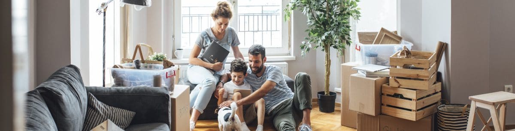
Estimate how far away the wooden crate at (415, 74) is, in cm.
311.7
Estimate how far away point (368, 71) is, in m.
3.383
